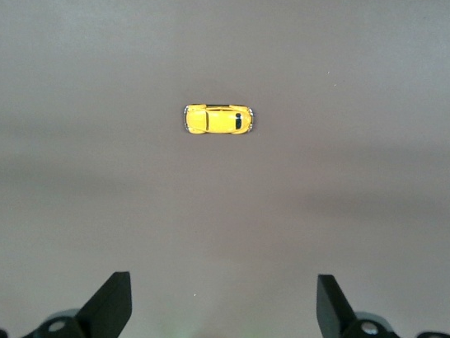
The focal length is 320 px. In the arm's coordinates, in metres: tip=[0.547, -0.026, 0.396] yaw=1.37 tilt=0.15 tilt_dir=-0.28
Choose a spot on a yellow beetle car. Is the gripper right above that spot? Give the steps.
Yellow beetle car: at (217, 119)
Spot straight below the gripper: (241, 139)
Gap right in the image: about -0.037 m
Gap up in the image: about 0.038 m
Image right, in the arm's axes = (cos(yaw), sin(yaw)) = (cos(1.37), sin(1.37)) = (0.199, 0.980)
Image up, in the arm's axes = (-sin(yaw), cos(yaw)) = (-0.980, 0.199)
Move = gap right * image right + gap up * image up = -0.037 * (0.199, 0.980) + 0.038 * (-0.980, 0.199) = (-0.045, -0.029) m
Goal = tip + move = (0.547, -0.026) + (-0.045, -0.029) = (0.502, -0.055) m
Distance to move = sqrt((-0.045)^2 + (-0.029)^2) = 0.054 m
Lined up (within 0.02 m)? 0.054 >= 0.02, so no
